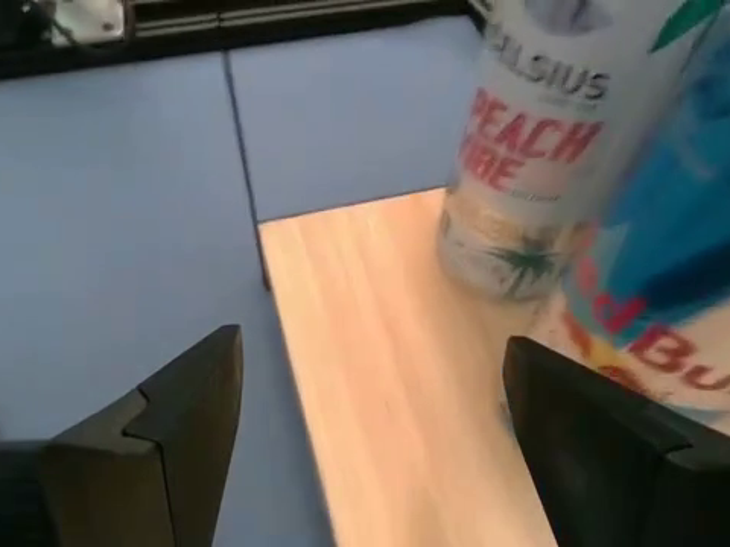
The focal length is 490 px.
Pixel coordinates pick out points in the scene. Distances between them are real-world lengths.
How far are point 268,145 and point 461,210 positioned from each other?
18.5cm

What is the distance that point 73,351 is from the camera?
0.770ft

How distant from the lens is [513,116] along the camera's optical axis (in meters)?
0.141

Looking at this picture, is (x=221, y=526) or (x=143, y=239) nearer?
(x=221, y=526)

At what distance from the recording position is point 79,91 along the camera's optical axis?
347 millimetres

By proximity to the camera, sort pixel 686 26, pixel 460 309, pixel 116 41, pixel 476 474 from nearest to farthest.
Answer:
pixel 686 26, pixel 476 474, pixel 460 309, pixel 116 41

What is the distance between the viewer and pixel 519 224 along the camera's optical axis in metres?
0.166

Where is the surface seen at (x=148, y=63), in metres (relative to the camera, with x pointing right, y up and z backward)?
(-0.170, 0.165, -0.373)

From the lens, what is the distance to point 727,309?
0.325 feet

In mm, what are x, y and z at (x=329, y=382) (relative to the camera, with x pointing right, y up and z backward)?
(-13, -40, -180)

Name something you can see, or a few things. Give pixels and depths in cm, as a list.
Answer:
- blue Red Bull can [688, 245]: 9.8 cm

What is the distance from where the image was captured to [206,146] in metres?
0.321

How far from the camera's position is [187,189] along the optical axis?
0.298 m

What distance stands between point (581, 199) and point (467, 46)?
0.961 feet

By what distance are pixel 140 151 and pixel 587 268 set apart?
28.8cm

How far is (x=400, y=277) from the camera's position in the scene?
0.686 feet

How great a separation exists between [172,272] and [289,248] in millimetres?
86

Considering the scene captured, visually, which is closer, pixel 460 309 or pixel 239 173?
pixel 460 309
